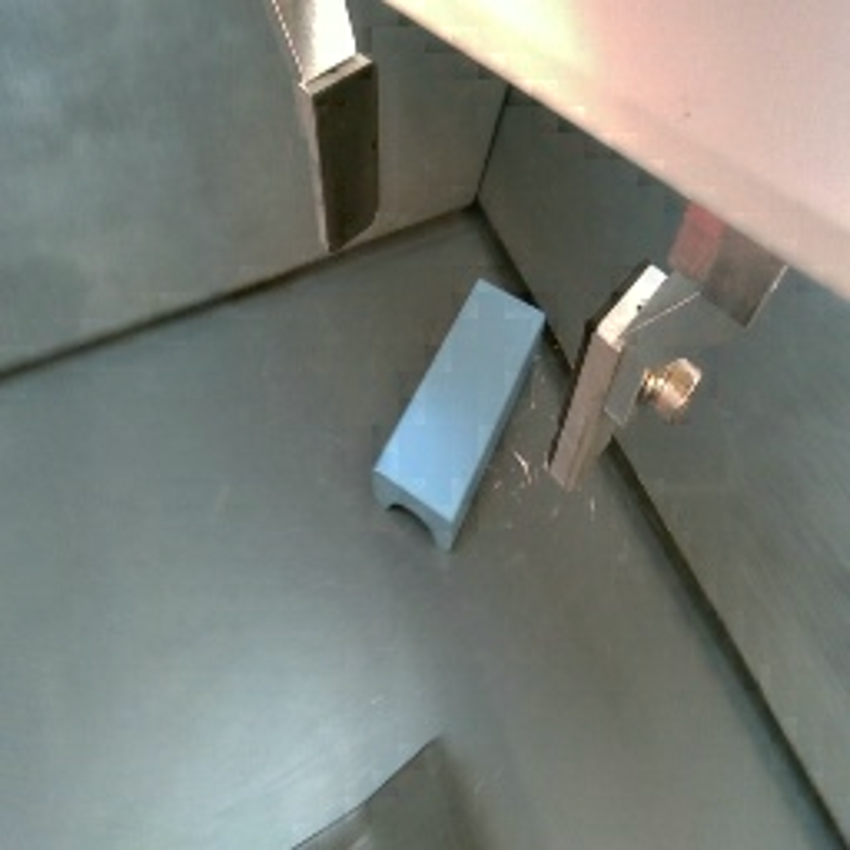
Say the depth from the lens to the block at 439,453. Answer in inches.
The block at 439,453 sits about 9 in away.
